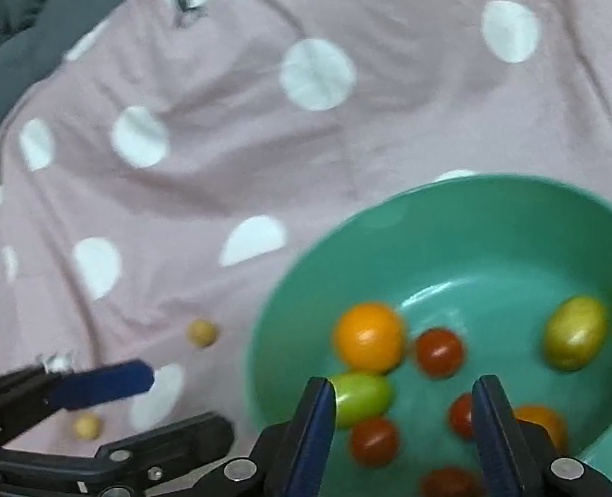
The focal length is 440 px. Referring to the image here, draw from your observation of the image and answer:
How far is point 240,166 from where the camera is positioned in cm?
43.6

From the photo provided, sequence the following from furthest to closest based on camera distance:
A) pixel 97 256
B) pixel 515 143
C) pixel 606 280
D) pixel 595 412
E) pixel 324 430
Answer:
pixel 97 256 → pixel 515 143 → pixel 606 280 → pixel 595 412 → pixel 324 430

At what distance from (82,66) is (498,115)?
47.8cm

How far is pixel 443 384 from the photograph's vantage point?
23.7 centimetres

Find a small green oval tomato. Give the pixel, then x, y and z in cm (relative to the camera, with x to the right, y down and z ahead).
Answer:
(364, 395), at (3.0, 8.2, 23.1)

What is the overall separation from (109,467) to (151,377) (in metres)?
0.112

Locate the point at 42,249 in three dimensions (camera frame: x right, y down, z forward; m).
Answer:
(-0.345, -0.005, 0.488)

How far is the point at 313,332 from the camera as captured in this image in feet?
0.872

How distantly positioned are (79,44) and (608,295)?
0.624 meters

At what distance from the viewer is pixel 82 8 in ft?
1.856

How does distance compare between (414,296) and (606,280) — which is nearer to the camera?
(606,280)

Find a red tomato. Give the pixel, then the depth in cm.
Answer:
(374, 441), 20.7 cm

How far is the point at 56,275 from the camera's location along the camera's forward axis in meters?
0.475

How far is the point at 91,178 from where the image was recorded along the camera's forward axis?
483 mm

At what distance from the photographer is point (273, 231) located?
448 millimetres

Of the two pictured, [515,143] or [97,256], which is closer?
[515,143]

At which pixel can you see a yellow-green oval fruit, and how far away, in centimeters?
(575, 333), 18.6 centimeters

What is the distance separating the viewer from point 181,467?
128 millimetres

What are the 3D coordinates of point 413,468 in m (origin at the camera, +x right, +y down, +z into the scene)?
(0.052, 0.116, 0.202)

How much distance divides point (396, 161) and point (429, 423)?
265 millimetres
